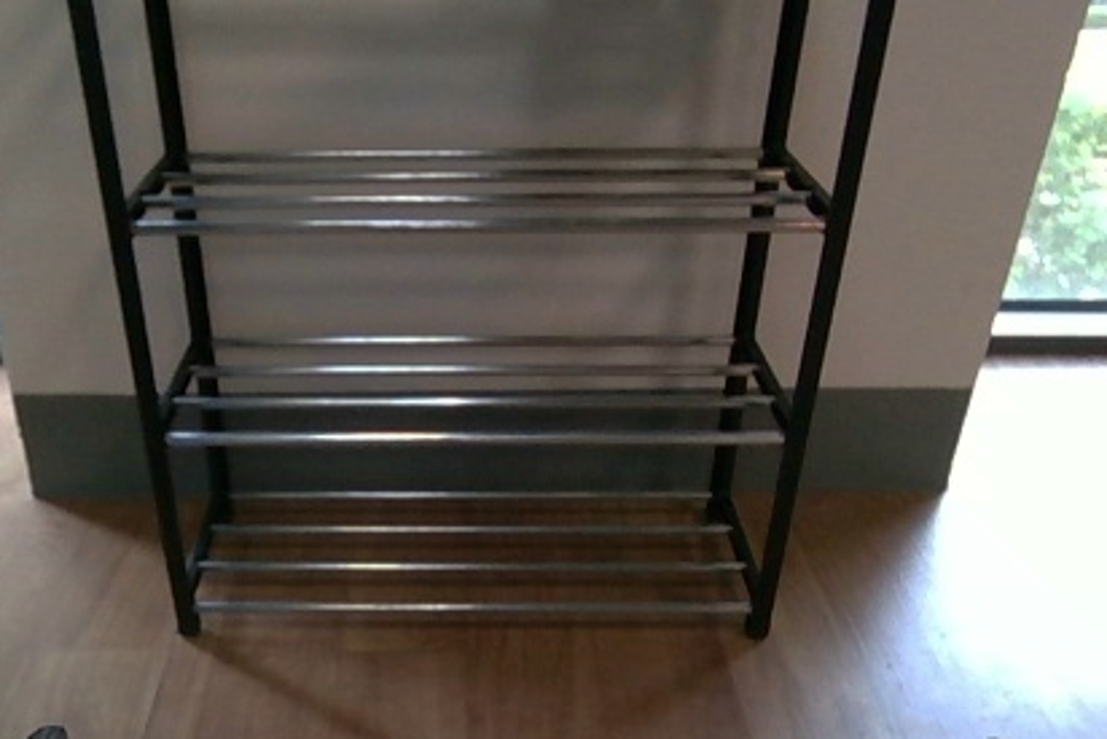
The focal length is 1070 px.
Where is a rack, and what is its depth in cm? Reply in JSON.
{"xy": [364, 546], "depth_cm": 105.1}
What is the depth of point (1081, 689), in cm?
86.2
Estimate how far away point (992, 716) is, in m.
0.84
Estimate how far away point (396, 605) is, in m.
0.95
